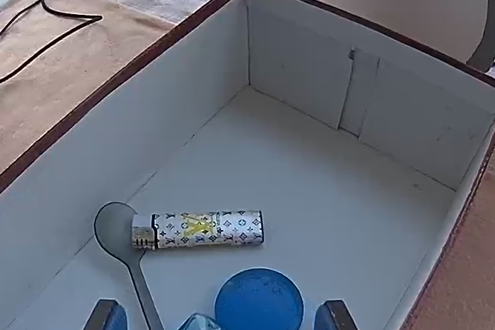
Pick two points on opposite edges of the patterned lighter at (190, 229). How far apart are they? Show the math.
True size: about 8.1 cm
Edge pixels: (132, 233), (263, 226)
Apparent size = sqrt((263 - 132)^2 + (233 - 226)^2) = 131 px
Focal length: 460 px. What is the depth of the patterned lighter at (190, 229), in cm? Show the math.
Distance = focal length * true size / apparent size = 460 * 8.1 / 131 = 28.4 cm
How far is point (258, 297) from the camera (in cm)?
24.9
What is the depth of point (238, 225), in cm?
28.1
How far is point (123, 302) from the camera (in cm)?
26.9
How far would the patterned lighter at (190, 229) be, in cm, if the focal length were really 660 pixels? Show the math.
Distance = focal length * true size / apparent size = 660 * 8.1 / 131 = 40.8 cm
